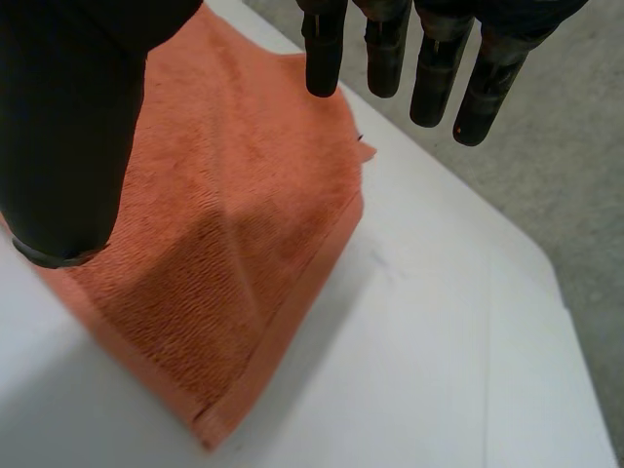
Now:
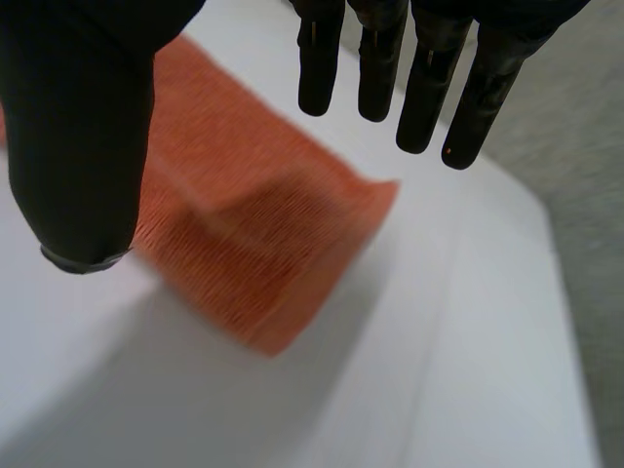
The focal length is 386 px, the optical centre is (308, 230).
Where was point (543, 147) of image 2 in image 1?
[549, 204]
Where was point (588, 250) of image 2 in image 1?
[589, 301]
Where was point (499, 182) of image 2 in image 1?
[510, 236]
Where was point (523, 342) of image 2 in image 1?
[559, 408]
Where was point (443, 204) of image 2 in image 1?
[470, 263]
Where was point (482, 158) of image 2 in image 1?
[491, 210]
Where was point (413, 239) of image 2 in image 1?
[453, 303]
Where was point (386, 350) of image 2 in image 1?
[451, 425]
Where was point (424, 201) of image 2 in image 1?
[454, 261]
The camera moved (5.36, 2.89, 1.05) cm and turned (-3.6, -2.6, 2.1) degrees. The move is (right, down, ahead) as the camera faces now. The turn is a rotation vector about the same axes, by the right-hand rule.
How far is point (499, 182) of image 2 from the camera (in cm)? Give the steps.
Same point in image 1: (510, 236)
Lens distortion: small
Corrected for the turn = (510, 236) rotated by (3.6, 2.6, -2.1) degrees = (533, 204)
Shift in x = 533 - 499 = 34 px
Pixels from centre = 533 - 308 = 225 px
Depth = (focal length * move right - pixels from centre * move ahead) / shift = (386 * 5.36 - 225 * 1.05) / 34 = (2068.96 - 236.25) / 34 = 1832.71 / 34 = 53.9 cm
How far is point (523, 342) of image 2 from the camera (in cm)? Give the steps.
Same point in image 1: (559, 408)
Lens distortion: small
Corrected for the turn = (559, 408) rotated by (3.6, 2.6, -2.1) degrees = (584, 375)
Shift in x = 584 - 523 = 61 px
Pixels from centre = 584 - 308 = 276 px
Depth = (focal length * move right - pixels from centre * move ahead) / shift = (386 * 5.36 - 276 * 1.05) / 61 = (2068.96 - 289.8) / 61 = 1779.16 / 61 = 29.2 cm
